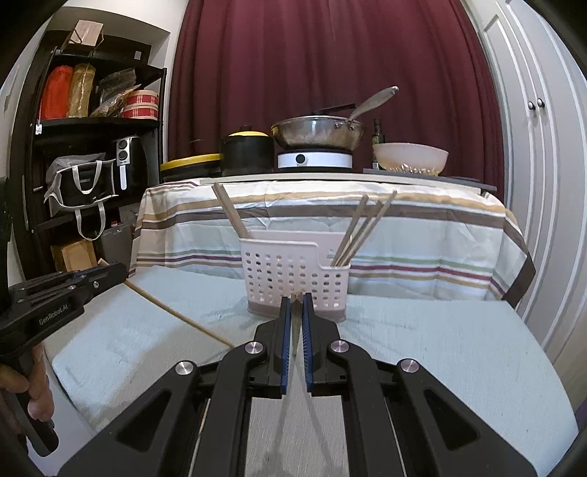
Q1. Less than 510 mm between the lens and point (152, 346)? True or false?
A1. True

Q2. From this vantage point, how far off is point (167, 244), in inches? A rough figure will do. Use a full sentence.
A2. The estimated depth of point (167, 244) from the camera is 29 in.

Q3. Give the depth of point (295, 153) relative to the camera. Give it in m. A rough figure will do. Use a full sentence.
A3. Looking through the camera, point (295, 153) is about 0.63 m away.

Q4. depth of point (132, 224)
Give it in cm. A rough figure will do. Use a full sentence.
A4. Point (132, 224) has a depth from the camera of 89 cm.

